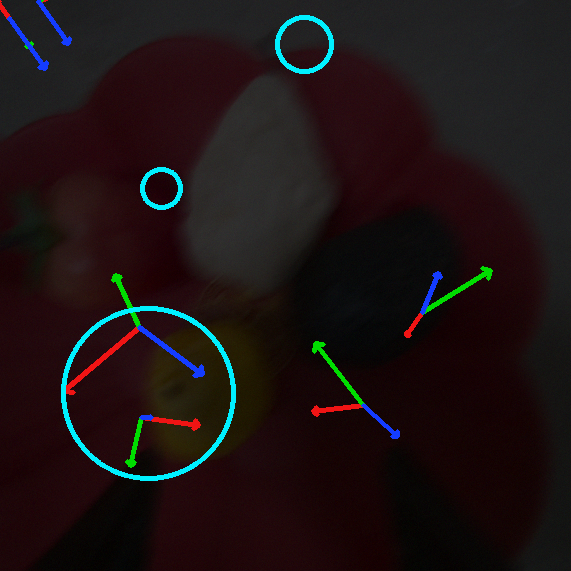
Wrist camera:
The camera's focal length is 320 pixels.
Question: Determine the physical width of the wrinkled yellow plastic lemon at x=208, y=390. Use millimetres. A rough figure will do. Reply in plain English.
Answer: 53 mm, roughly.

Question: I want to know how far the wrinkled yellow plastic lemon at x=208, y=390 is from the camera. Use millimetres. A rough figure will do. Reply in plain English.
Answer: That's 125 mm.

